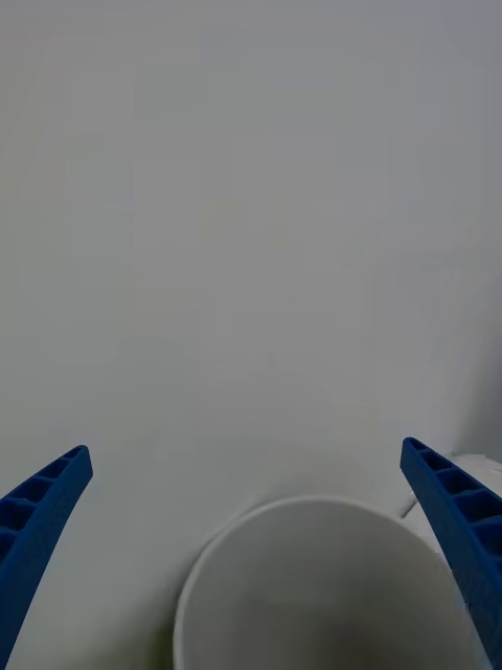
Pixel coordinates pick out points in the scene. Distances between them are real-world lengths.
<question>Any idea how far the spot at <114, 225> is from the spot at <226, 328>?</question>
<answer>roughly 103 mm</answer>
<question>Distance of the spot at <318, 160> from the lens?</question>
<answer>I'd say 308 mm.</answer>
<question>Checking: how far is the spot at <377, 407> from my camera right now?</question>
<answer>The spot at <377, 407> sits about 457 mm away.</answer>
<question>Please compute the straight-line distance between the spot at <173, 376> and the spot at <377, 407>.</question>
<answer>Approximately 275 mm.</answer>
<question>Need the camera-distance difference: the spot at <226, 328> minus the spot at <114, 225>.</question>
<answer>By about 68 mm.</answer>
